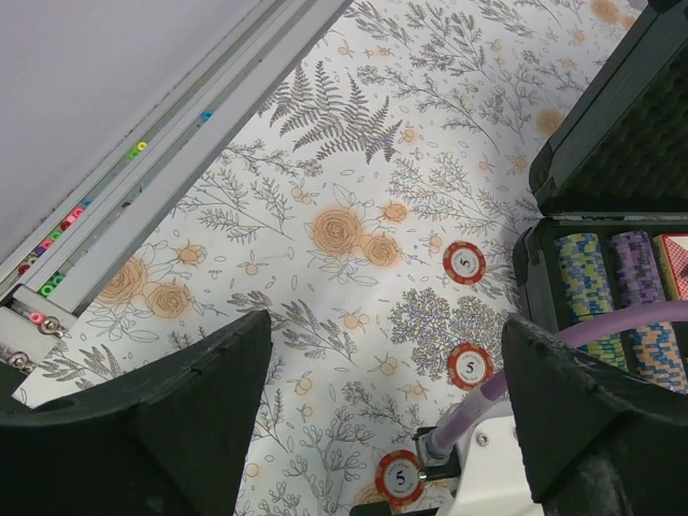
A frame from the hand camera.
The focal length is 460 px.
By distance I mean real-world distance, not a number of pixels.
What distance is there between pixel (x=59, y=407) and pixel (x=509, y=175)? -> ~43.2 cm
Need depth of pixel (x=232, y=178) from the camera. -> Its depth is about 39.9 cm.
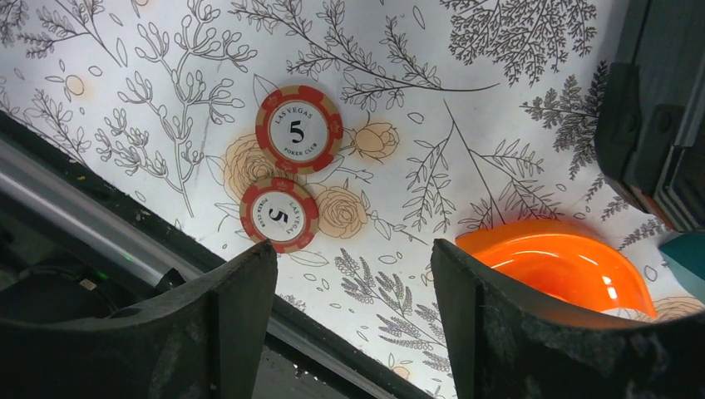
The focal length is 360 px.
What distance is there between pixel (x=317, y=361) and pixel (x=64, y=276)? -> ~14.4 cm
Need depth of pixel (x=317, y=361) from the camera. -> Its depth is about 21.2 cm.
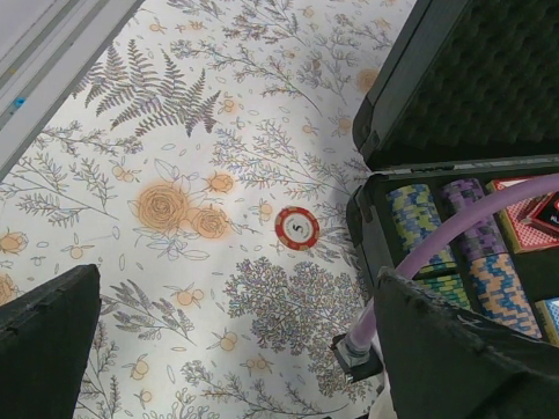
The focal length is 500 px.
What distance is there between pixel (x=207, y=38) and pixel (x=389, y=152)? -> ~21.8 cm
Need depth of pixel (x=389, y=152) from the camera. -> Its depth is about 40.3 cm.
